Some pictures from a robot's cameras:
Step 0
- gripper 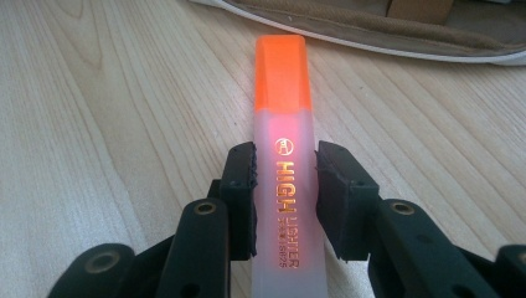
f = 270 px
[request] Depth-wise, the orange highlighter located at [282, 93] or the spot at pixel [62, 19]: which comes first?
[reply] The orange highlighter located at [282, 93].
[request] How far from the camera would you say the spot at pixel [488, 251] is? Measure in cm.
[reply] 10.1 cm.
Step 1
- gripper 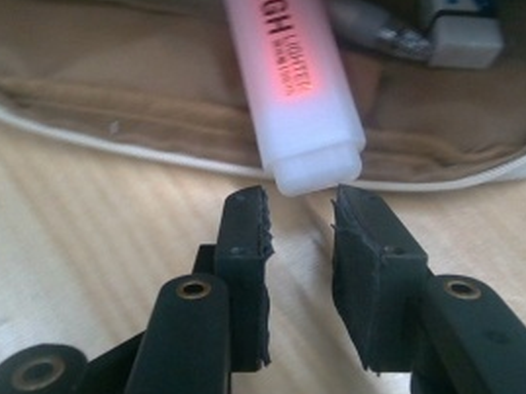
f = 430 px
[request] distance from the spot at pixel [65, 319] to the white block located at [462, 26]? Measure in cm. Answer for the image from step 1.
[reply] 14.0 cm.
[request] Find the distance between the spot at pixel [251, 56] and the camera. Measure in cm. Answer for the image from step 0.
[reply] 13.6 cm.
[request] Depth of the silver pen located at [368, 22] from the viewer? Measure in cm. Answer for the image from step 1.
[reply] 12.5 cm.
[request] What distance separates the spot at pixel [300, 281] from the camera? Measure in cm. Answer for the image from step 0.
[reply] 7.6 cm.
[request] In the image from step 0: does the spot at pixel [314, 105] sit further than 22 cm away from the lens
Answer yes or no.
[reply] No.
